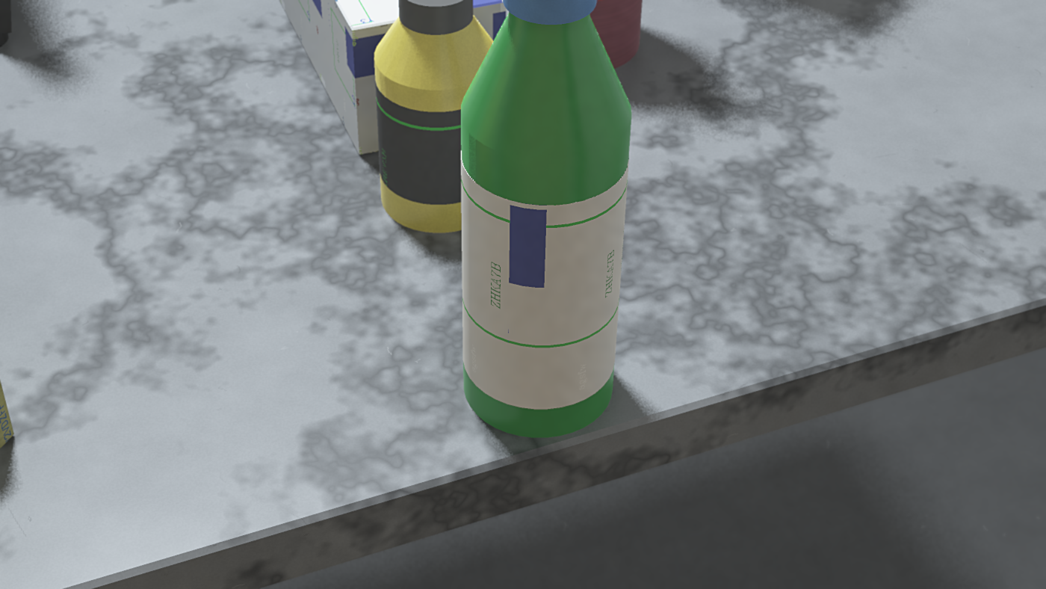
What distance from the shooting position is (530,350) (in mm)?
600

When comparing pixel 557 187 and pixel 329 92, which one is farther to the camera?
pixel 329 92

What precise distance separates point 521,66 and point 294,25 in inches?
12.73

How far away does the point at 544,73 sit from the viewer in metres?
0.537

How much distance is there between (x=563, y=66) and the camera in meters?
0.537

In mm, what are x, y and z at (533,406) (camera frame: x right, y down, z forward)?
(4, 41, 618)

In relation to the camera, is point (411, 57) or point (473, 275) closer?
point (473, 275)

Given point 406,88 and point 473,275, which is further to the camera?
point 406,88

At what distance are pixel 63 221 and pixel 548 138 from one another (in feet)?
0.890

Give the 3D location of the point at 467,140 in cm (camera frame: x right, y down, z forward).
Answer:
(-1.8, -5.1, 56.2)

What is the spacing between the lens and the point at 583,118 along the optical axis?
54.5 centimetres

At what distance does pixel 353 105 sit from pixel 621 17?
14.0 cm

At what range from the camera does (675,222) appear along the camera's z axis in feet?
2.388

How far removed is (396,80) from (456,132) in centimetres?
3.3

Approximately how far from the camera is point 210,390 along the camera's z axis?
645 mm

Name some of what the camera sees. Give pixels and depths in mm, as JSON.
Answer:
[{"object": "bottle", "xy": [425, 109], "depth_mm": 679}]

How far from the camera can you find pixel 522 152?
0.546 metres

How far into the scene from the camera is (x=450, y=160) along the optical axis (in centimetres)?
69.6
